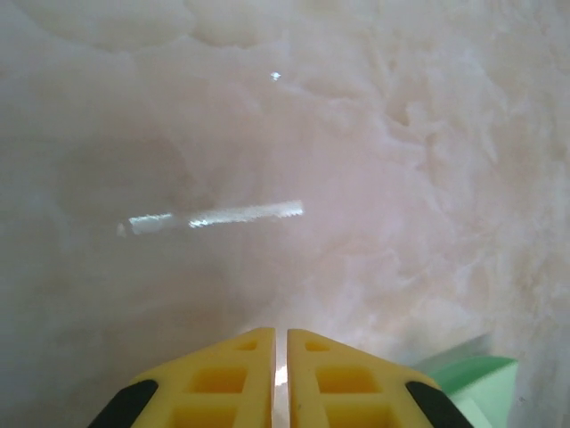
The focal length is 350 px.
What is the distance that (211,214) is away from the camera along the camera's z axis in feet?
0.311

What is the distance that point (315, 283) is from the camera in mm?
115

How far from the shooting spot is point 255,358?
2.86 inches

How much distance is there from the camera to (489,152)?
0.556ft

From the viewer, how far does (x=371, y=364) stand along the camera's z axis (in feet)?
0.231

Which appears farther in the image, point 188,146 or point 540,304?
point 540,304

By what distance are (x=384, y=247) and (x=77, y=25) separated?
114 mm

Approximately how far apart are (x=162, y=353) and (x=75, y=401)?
0.83 inches

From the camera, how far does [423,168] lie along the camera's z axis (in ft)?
0.468

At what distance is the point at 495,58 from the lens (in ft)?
0.554

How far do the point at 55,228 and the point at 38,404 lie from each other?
39 millimetres

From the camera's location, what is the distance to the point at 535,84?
0.193 meters

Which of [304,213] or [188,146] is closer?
[188,146]

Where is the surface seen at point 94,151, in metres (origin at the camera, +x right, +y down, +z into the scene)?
(-0.042, -0.015, 0.079)

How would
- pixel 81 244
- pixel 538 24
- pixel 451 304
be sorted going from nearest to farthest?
pixel 81 244, pixel 451 304, pixel 538 24

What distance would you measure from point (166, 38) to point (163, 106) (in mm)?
17

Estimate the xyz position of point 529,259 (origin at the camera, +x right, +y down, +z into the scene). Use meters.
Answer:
(0.143, 0.024, 0.199)
